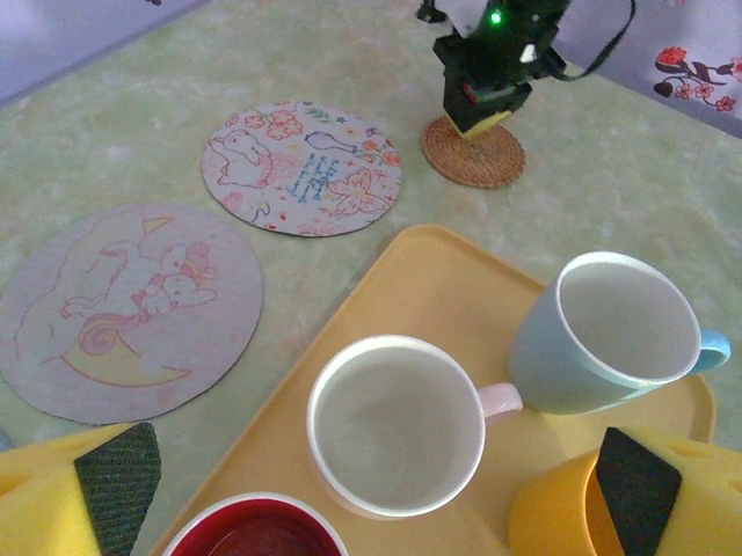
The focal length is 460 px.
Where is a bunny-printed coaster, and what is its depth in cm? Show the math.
Location: (304, 166)
Opposite edges: (204, 148), (401, 189)
Span in pixels = √((401 - 204)² + (189 - 148)²) = 201 px
Actual span ≈ 18.5 cm
Depth = focal length × actual span / span in pixels = 460 × 18.5 / 201 = 42.3 cm
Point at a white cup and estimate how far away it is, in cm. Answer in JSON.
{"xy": [394, 423], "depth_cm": 29.5}
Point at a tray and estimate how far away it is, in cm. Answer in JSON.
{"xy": [429, 279], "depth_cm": 37.0}
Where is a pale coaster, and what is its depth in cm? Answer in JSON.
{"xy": [129, 306], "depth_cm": 32.6}
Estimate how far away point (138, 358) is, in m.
0.307
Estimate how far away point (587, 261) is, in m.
0.273
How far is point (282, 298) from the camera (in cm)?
34.8
